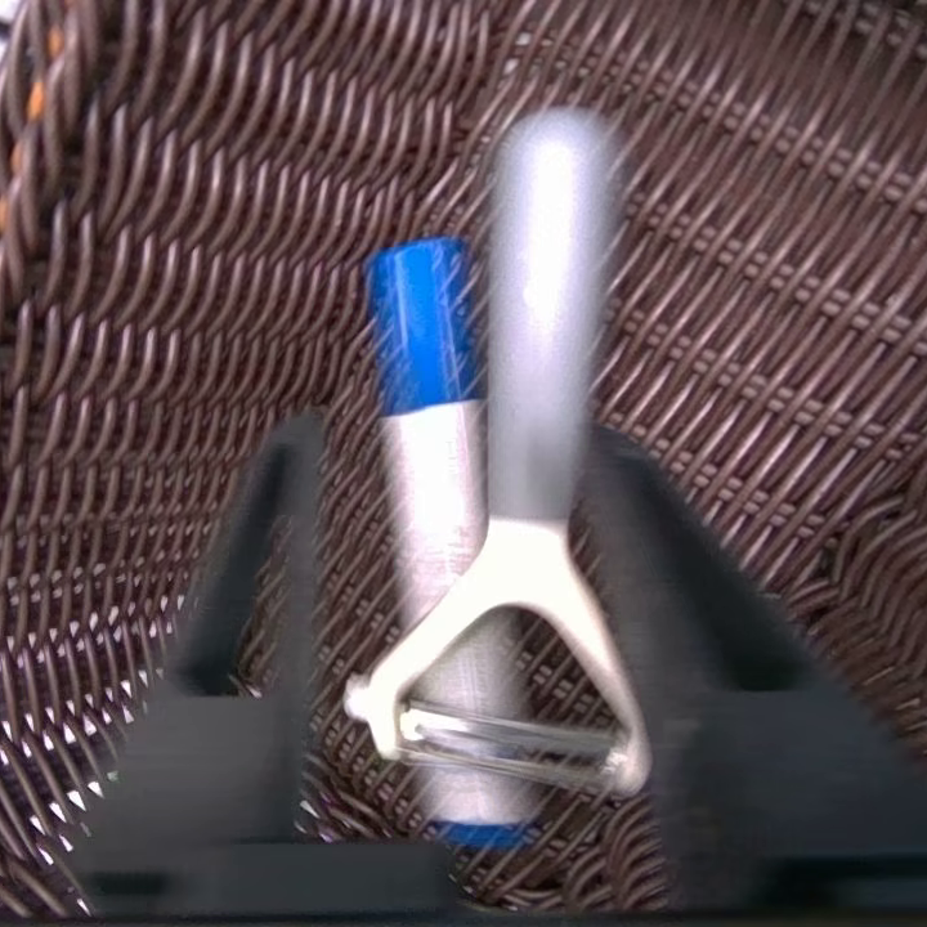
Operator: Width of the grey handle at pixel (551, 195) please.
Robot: 2.4 cm
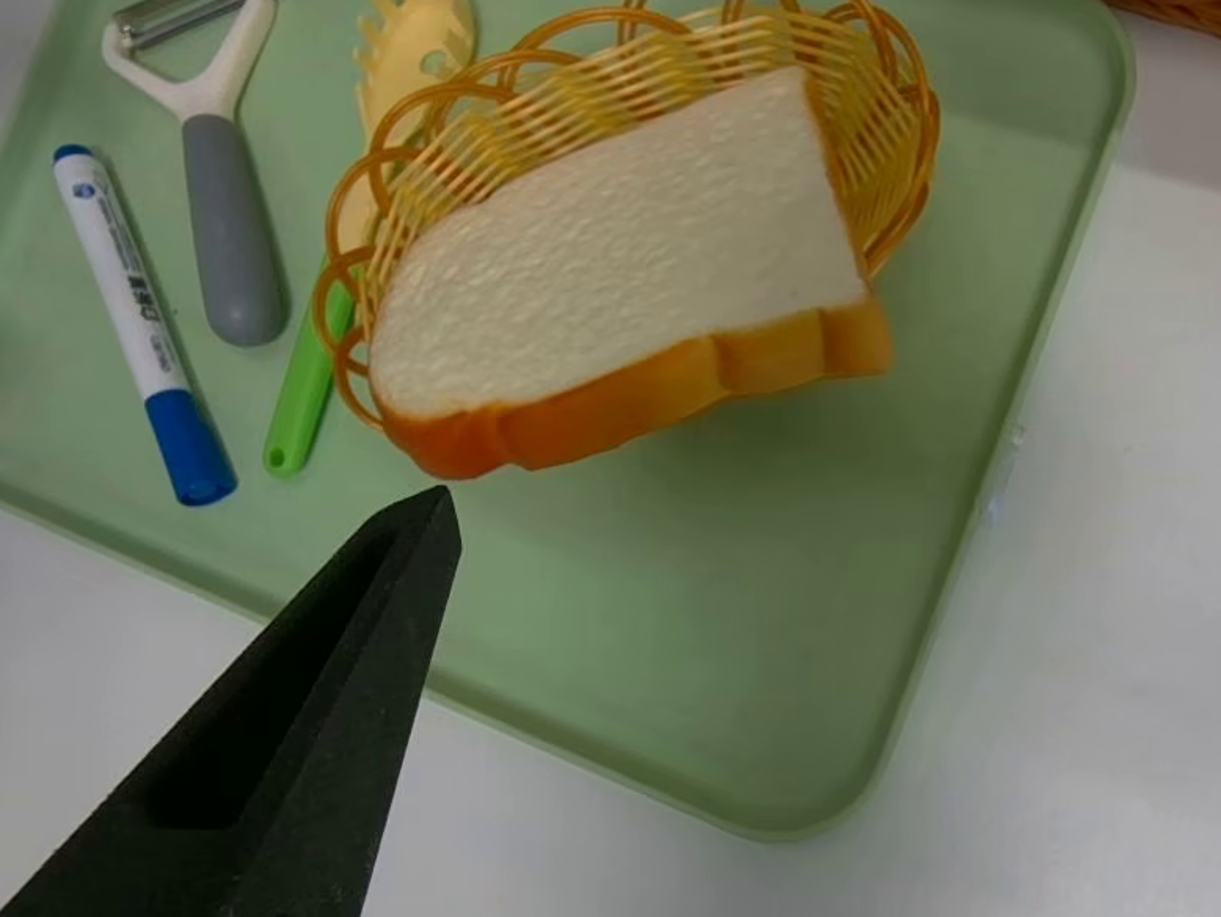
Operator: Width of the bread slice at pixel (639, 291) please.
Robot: 12.7 cm
